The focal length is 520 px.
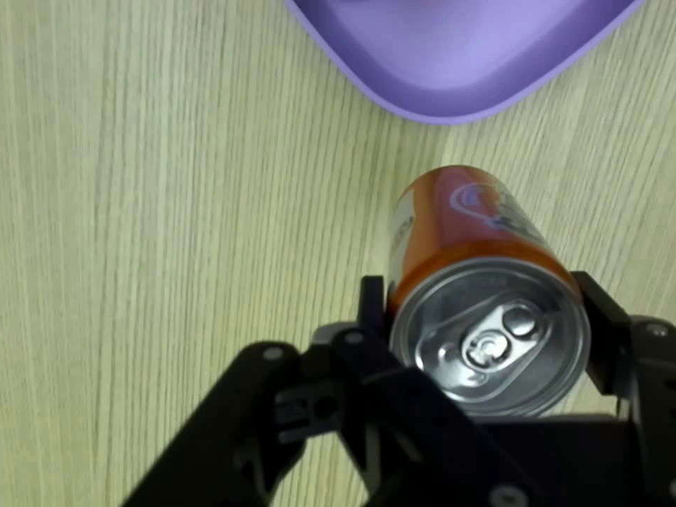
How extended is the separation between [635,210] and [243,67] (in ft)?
0.78

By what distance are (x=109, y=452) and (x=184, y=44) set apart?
0.27 m

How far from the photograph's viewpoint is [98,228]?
31.1 centimetres

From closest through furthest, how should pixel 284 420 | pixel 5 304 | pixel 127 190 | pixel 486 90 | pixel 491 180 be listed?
pixel 284 420, pixel 491 180, pixel 486 90, pixel 127 190, pixel 5 304

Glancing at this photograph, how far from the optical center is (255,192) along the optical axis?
0.30 meters

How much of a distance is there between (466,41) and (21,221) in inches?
10.58

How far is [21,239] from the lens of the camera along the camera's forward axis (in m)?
0.32

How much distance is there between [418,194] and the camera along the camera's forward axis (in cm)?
19.0

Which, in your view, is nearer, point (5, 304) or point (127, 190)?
point (127, 190)

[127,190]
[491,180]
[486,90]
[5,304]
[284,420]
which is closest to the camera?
[284,420]

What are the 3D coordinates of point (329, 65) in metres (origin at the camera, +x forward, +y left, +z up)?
(0.275, 0.004, 0.100)

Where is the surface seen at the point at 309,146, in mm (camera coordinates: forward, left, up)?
(289, 15, 60)

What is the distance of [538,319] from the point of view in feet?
0.44

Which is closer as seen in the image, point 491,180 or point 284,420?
point 284,420

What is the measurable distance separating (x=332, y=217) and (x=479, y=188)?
0.14 meters

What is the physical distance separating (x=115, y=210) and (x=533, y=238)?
246mm

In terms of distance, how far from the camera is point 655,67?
10.50 inches

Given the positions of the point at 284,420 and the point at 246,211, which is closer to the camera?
the point at 284,420

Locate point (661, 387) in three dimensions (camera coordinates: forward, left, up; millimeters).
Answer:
(90, -59, -25)

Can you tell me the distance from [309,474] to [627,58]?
0.33 meters

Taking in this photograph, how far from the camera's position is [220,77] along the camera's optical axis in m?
0.28

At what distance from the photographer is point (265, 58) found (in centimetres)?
27.6

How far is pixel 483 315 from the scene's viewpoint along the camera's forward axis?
0.447 feet
